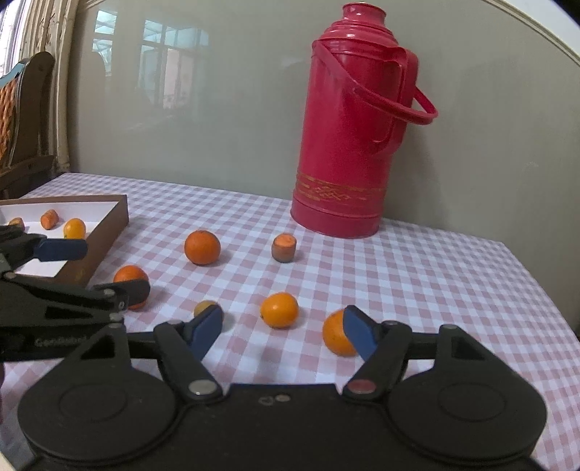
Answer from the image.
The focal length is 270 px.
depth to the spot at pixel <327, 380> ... 18.6 cm
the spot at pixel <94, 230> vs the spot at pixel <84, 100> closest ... the spot at pixel <94, 230>
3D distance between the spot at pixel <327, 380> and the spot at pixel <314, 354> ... 2.7 cm
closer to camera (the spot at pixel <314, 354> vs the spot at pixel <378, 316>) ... the spot at pixel <314, 354>
